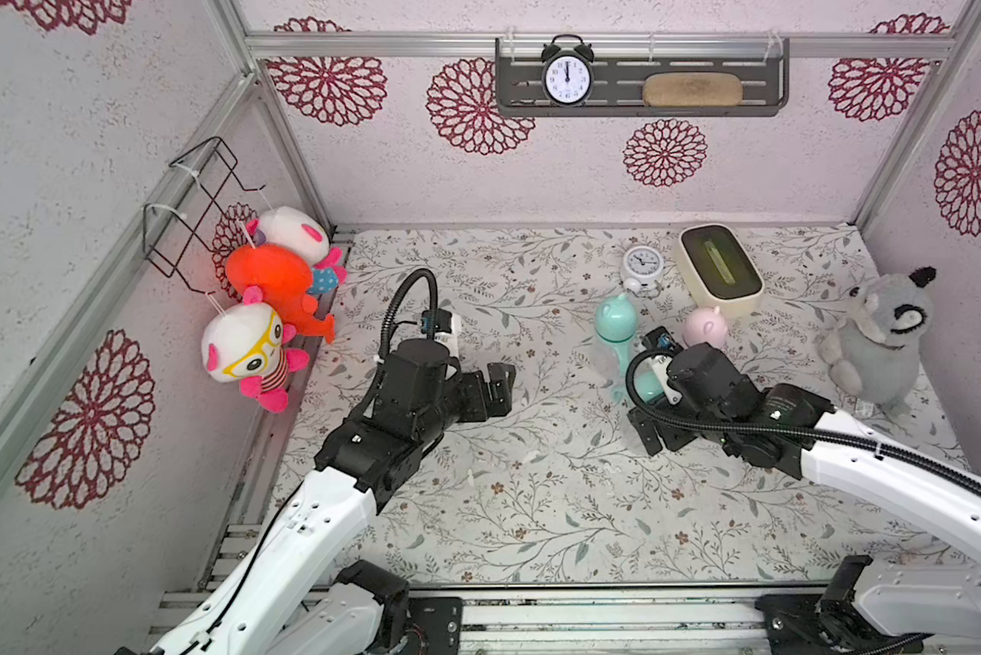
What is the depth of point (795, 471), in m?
0.55
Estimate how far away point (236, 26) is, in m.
0.90
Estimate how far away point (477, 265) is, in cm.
118.0
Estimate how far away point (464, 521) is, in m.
0.85
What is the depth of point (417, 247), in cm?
121.2
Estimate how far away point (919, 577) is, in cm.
58.4
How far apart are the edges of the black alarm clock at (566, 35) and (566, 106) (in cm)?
11.8
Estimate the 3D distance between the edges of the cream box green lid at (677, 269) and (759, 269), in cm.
15.4
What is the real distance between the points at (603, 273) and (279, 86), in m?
0.69
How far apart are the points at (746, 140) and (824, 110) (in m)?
0.15
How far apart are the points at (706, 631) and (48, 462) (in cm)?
81.2
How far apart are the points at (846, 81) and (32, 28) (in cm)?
115.6
